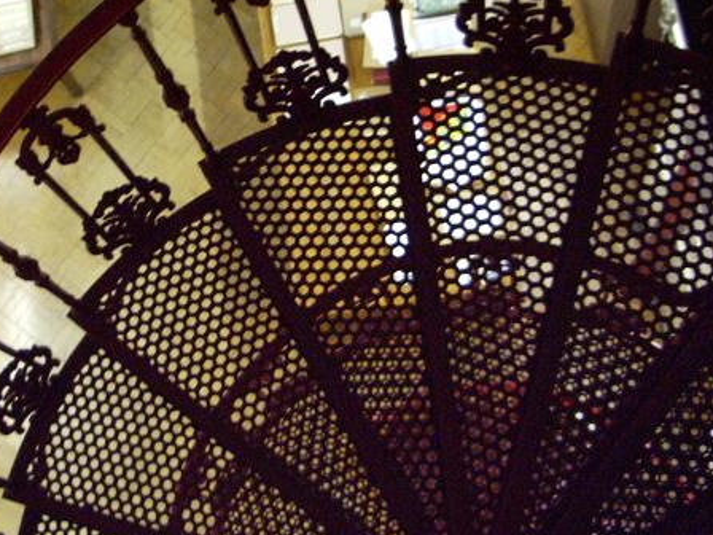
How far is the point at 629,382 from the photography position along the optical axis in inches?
117

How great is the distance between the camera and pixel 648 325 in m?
3.03

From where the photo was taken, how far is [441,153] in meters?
3.11

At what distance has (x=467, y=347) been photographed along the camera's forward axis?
3053 millimetres

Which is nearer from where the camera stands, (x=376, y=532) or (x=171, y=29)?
(x=376, y=532)

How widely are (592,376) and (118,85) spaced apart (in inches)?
198

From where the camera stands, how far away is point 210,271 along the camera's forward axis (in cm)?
328

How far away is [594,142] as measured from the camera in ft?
9.36

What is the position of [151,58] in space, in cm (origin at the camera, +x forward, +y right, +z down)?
(301, -57, -58)

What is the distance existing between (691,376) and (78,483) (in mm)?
1747

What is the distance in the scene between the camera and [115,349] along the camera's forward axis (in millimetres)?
3125

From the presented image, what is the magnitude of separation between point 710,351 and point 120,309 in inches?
64.0

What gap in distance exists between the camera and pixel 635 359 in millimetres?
3029

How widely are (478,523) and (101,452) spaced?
1.30 metres

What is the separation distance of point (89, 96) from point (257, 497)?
4708mm

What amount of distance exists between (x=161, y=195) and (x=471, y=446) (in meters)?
1.16

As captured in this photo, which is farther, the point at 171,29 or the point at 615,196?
the point at 171,29

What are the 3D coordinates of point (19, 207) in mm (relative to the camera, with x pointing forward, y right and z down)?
(7072, -2198, -388)

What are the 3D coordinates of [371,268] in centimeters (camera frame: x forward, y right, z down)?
(327, 4, 0)

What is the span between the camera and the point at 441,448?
2794 mm

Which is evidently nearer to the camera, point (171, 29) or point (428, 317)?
point (428, 317)
